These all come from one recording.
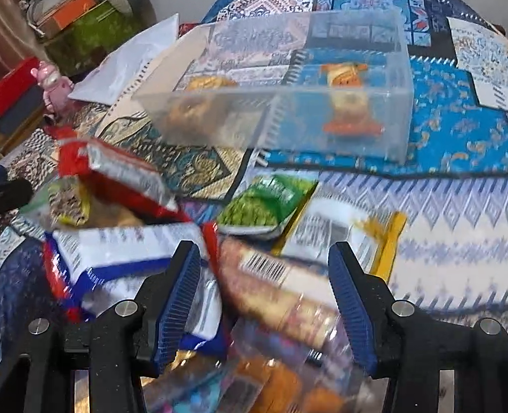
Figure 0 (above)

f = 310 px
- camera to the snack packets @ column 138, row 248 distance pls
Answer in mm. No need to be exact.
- 153 mm.
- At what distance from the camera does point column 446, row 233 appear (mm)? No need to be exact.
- 191 mm.
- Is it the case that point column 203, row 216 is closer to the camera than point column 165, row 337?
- No.
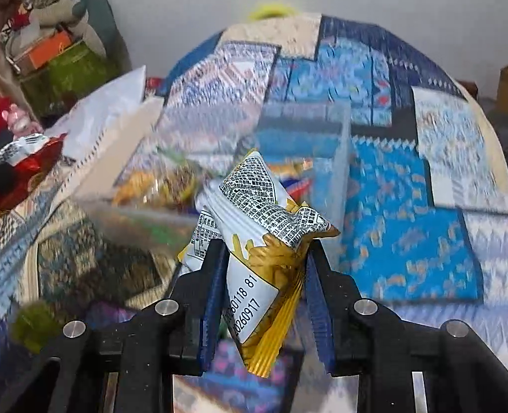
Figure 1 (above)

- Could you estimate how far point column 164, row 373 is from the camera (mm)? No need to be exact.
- 60 mm.
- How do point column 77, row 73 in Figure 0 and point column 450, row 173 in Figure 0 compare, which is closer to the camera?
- Point column 450, row 173 in Figure 0.
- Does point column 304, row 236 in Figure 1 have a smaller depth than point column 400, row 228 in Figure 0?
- Yes.
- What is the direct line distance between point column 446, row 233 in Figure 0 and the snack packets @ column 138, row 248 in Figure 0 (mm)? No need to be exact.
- 201 mm.
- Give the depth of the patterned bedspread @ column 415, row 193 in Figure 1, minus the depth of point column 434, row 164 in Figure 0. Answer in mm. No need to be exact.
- 67 mm.
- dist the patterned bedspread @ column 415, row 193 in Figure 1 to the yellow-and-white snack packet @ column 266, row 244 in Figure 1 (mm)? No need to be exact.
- 247 mm.
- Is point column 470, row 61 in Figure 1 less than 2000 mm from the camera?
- Yes.
